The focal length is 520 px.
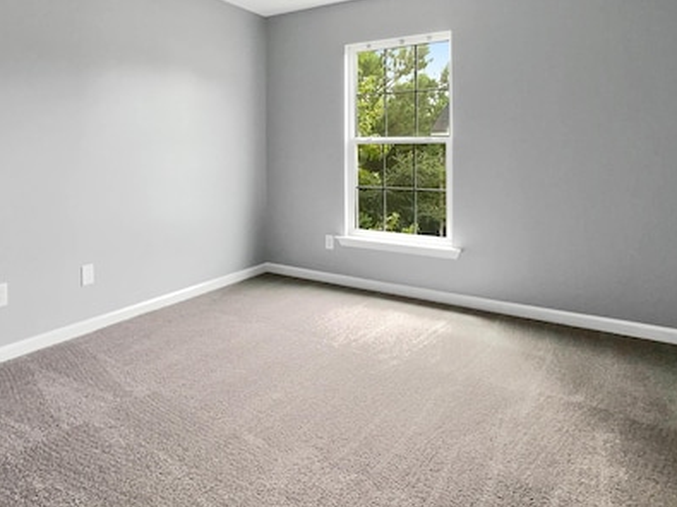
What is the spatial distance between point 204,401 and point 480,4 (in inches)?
129

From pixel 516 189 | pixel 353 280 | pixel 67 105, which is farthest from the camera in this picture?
pixel 353 280

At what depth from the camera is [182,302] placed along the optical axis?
159 inches

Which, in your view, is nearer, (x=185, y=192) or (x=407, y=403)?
(x=407, y=403)

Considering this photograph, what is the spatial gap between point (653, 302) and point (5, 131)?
403 centimetres

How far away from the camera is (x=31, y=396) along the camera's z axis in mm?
2456

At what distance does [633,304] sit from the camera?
3.52 m

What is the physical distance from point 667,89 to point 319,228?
2715 mm

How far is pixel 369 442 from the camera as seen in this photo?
2.18 meters

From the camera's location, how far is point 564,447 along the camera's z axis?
220 centimetres

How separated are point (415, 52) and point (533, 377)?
2.64 meters

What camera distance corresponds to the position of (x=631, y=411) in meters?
2.52

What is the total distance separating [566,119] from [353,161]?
5.58 feet

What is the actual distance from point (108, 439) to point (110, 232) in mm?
1718

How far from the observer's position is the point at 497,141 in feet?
12.5

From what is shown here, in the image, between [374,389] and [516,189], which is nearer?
[374,389]

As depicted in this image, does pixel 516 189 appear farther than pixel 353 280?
No

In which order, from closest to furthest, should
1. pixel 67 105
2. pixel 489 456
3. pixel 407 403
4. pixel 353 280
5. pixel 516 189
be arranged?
pixel 489 456, pixel 407 403, pixel 67 105, pixel 516 189, pixel 353 280

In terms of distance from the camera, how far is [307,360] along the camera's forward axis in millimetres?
2986

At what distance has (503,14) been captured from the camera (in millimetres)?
3668

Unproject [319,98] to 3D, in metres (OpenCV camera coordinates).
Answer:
(-0.18, -1.38, 4.53)

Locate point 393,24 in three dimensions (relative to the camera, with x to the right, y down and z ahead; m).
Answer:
(0.43, -1.84, 4.09)

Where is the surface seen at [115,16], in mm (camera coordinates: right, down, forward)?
(-1507, -1602, 3289)
